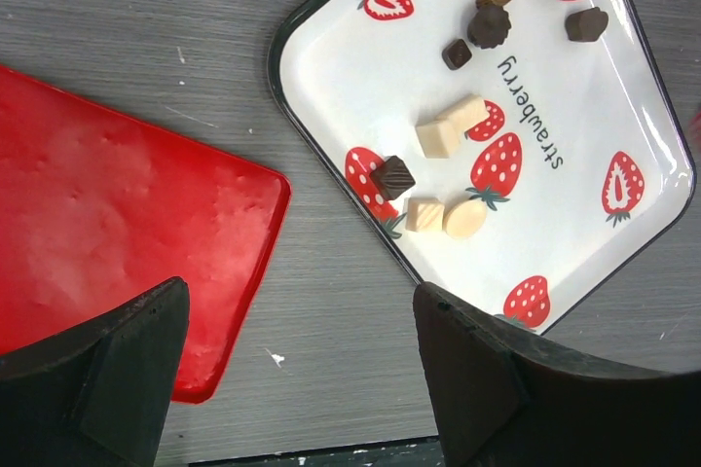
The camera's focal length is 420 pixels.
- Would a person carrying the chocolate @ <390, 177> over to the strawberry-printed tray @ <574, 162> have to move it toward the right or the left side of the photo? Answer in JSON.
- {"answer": "right"}
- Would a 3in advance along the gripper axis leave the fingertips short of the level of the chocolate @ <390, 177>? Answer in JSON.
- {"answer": true}
